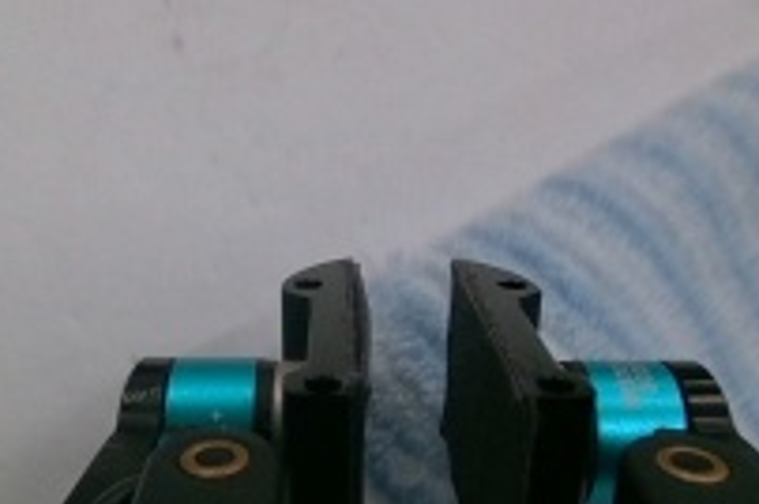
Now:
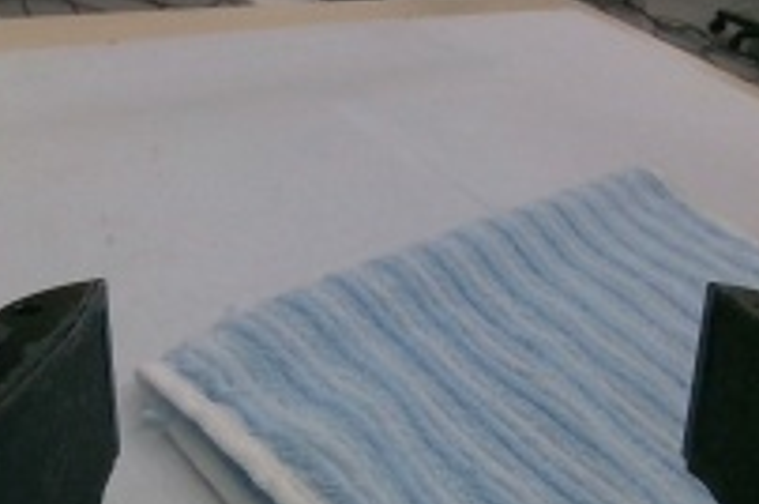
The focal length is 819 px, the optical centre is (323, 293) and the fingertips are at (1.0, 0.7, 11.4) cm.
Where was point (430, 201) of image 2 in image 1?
out of view
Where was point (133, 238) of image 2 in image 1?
[213, 39]
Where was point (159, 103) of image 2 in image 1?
out of view
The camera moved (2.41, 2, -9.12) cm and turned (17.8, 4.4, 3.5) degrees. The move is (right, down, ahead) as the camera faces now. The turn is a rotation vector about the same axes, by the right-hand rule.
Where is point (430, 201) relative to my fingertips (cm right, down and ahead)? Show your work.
Match in image 1: out of view, so can't triangulate
Depth by eye ≈ 32.3 cm
Right of the camera = (x - centre x) · depth / focal length = (430 - 323) · 32.3 / 819 = 4.2 cm
Down from the camera = (y - centre y) · depth / focal length = (201 - 293) · 32.3 / 819 = -3.6 cm
Offset = (right, down, depth) - fingertips = (4.2, -3.6, 32.3) - (1.0, 0.7, 11.4) = (3.2, -4.3, 20.9) cm
Between the fingers? no
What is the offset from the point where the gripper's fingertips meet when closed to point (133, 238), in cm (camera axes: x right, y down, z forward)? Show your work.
Match in image 1: (213, 39)
Lens distortion: small
Without the rotation = (213, 39) rotated by (-17.8, -4.4, -3.5) degrees = (147, 308)
Parallax in y = 308 - 238 = 70 px
Pixels from centre = 308 - 293 = 15 px
Depth = (focal length · move down - pixels from centre · move ahead) / parallax = (819 · 2 - 15 · (-9.12)) / 70 = (1638 - (-136.8)) / 70 = 1774.8 / 70 = 25.4 cm
Right of the camera = (x - centre x) · depth / focal length = (133 - 323) · 25.4 / 819 = -5.9 cm
Down from the camera = (y - centre y) · depth / focal length = (238 - 293) · 25.4 / 819 = -1.7 cm
Offset = (right, down, depth) - fingertips = (-5.9, -1.7, 25.4) - (1.0, 0.7, 11.4) = (-6.9, -2.4, 14.0) cm
Between the fingers? no
